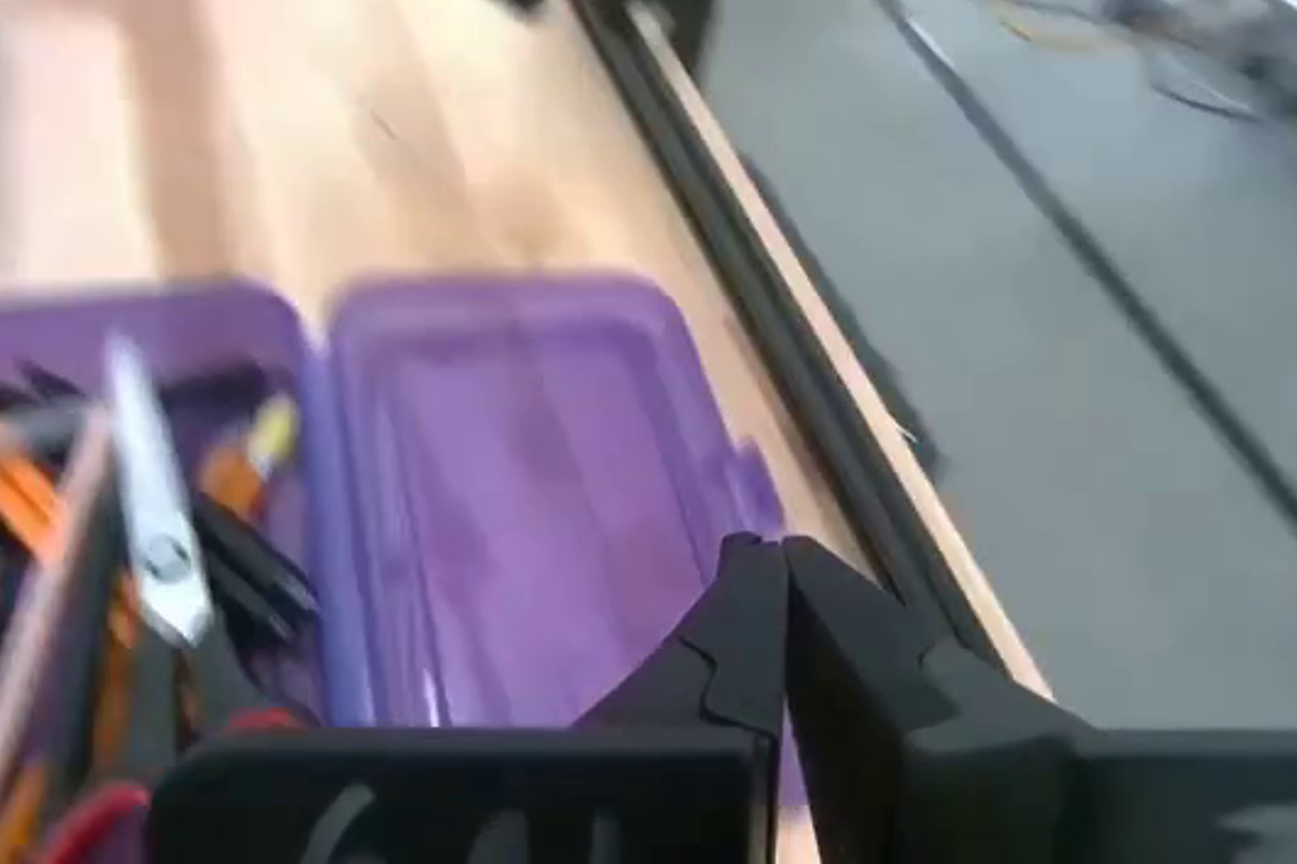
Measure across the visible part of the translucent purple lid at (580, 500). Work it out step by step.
True span ≈ 15.8 cm
Opposite edges: (348, 504), (774, 497)
Span in the image = √((774 - 348)² + (504 - 497)²) = 426 px
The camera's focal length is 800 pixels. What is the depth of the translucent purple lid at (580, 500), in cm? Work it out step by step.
Depth = focal length × true span / span in the image = 800 × 15.8 / 426 = 29.7 cm
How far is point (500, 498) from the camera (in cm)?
29.5
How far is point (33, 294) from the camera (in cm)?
29.2
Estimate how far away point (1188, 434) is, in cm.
159.1
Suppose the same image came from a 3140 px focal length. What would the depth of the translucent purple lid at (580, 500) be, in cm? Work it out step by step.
Depth = focal length × true span / span in the image = 3140 × 15.8 / 426 = 116.5 cm
